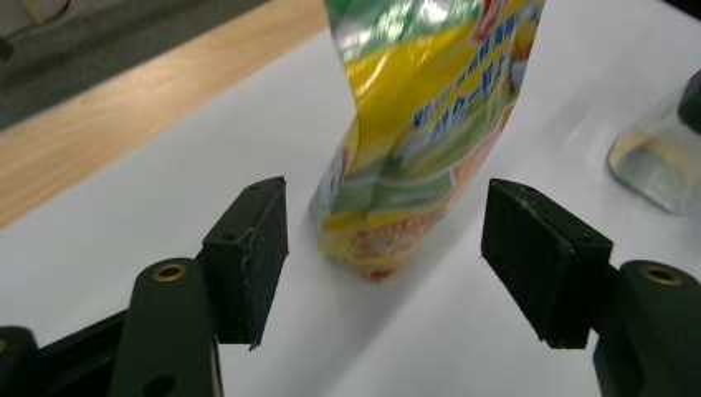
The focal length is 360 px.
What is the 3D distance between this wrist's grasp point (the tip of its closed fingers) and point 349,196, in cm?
2.2

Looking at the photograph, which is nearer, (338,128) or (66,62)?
(338,128)

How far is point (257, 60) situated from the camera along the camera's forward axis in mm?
323

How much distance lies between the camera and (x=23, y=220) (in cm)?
21.0

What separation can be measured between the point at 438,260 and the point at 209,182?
16.1 cm

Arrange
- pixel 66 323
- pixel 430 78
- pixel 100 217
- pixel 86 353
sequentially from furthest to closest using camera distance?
pixel 100 217
pixel 66 323
pixel 430 78
pixel 86 353

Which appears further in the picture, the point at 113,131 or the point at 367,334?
the point at 113,131

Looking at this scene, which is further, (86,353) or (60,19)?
(60,19)

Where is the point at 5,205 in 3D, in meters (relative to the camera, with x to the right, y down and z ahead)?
(-0.215, 0.004, 0.222)

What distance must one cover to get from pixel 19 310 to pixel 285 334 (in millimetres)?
140

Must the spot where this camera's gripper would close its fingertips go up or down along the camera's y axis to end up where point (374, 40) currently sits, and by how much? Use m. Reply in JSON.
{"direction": "up", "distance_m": 0.045}

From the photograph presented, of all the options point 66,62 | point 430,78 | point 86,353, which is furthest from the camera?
point 66,62

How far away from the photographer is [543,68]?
1.147 ft

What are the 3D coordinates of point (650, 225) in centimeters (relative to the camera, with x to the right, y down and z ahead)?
(23.6, 2.1, 28.0)

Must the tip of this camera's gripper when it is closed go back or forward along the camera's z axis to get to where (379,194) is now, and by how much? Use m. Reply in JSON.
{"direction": "forward", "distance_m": 0.020}

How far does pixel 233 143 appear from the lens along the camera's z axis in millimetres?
256

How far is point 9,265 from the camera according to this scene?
197 mm

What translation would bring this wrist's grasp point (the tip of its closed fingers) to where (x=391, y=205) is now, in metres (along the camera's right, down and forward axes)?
(0.006, 0.001, 0.026)

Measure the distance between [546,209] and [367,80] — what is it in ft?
0.183

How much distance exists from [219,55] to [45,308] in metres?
0.231

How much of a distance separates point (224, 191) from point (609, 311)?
0.712ft

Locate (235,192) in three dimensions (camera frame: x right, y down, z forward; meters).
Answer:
(-0.076, -0.004, 0.238)

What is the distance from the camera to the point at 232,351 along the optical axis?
19.4 centimetres

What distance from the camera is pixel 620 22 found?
41.1 centimetres

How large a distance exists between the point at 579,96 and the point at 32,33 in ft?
5.138

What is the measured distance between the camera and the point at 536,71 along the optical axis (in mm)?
345

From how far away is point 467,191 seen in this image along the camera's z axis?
267mm
